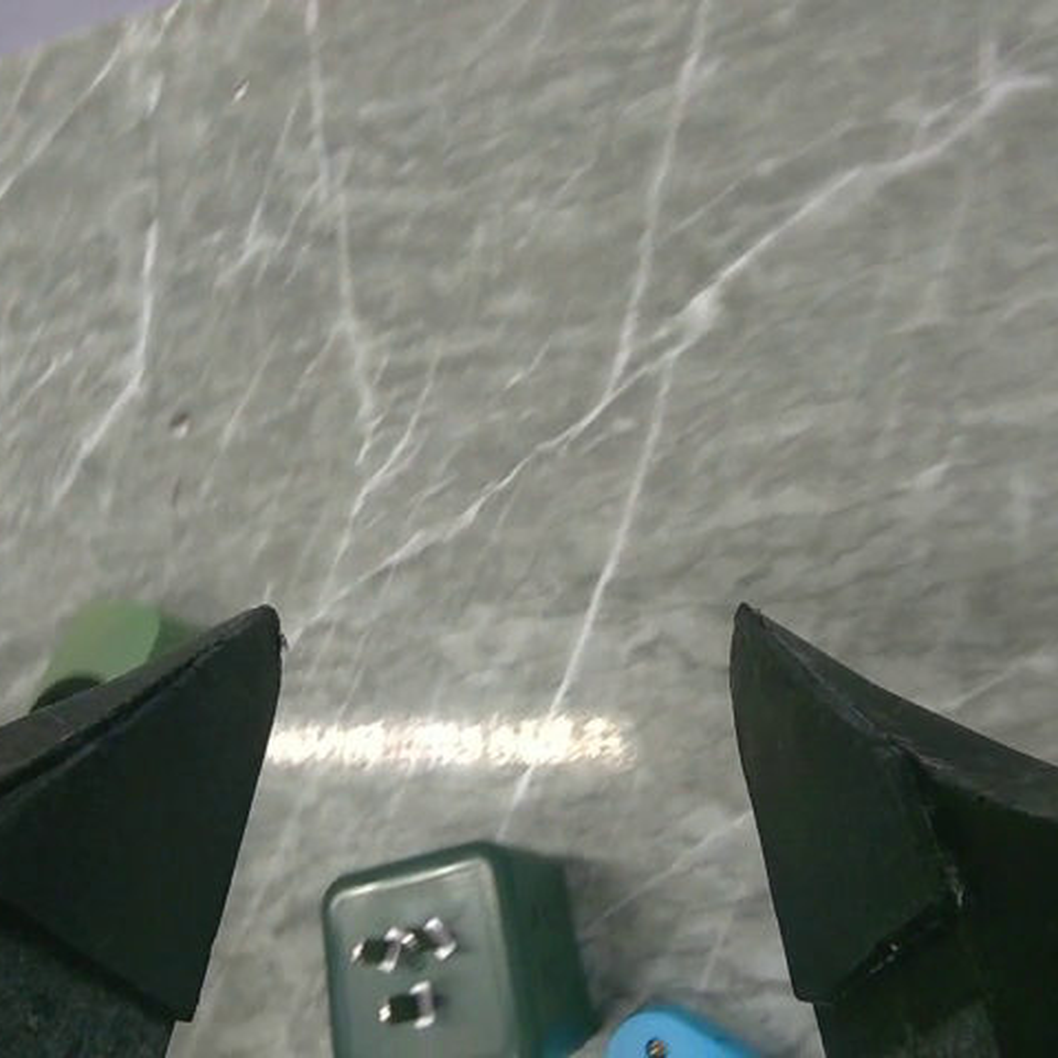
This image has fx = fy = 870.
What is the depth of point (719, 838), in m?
0.27
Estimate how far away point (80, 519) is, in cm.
38.9
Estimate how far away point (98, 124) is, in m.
0.48
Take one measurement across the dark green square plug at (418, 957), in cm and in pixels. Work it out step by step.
Actual size ≈ 7.2 cm
Endpoints: (326, 964), (577, 945)
Apparent size = √((577 - 326)² + (964 - 945)²) = 252 px
